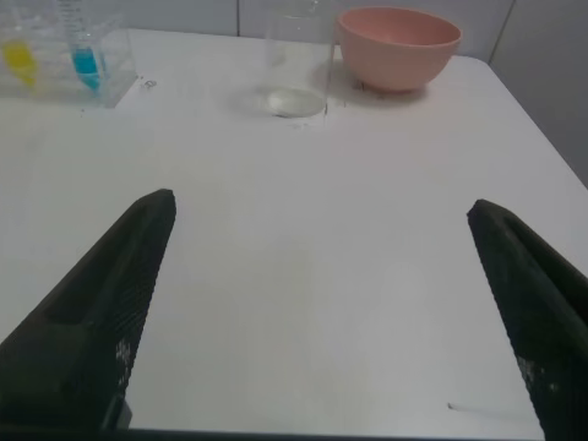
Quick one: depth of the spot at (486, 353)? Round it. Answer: 10 inches
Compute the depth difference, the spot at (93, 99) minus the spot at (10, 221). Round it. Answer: 6 inches
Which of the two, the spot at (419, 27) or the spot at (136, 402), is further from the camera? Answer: the spot at (419, 27)
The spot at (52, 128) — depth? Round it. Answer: 16 inches
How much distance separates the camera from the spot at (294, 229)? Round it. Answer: 12 inches
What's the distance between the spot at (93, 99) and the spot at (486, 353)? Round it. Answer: 18 inches
